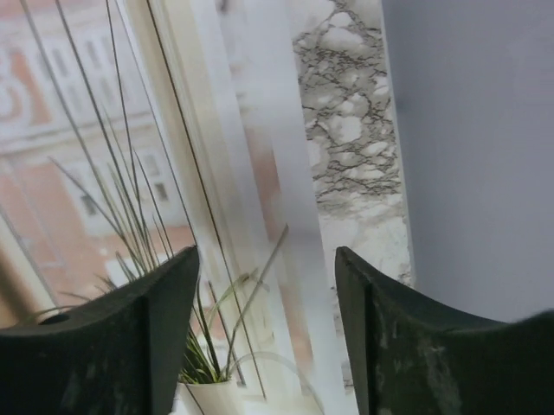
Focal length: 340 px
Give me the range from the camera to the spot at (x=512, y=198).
Around 24.5 cm.
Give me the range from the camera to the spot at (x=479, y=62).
Around 23.0 cm.
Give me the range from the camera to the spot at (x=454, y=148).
Around 27.3 cm.
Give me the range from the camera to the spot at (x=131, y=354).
Around 8.2 cm.
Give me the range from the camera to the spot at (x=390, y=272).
Around 34.0 cm.
